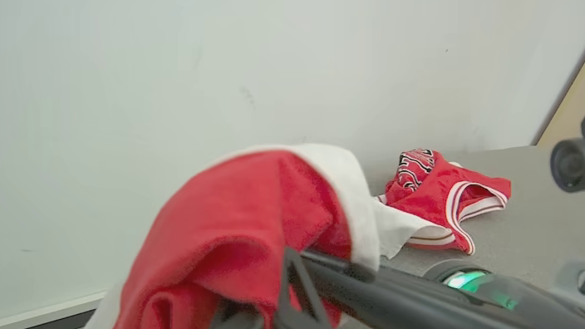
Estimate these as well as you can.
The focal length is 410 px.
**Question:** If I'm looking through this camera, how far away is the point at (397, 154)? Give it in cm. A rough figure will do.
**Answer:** The depth is 111 cm.

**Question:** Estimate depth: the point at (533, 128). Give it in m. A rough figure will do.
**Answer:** About 1.64 m.

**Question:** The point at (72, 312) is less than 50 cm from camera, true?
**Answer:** no

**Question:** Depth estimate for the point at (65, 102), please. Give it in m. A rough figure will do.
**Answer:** Close to 0.52 m.

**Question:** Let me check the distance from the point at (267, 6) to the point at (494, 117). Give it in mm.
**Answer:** Looks like 982 mm.

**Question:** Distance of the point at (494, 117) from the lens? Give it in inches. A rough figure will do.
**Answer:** Looks like 54 in.

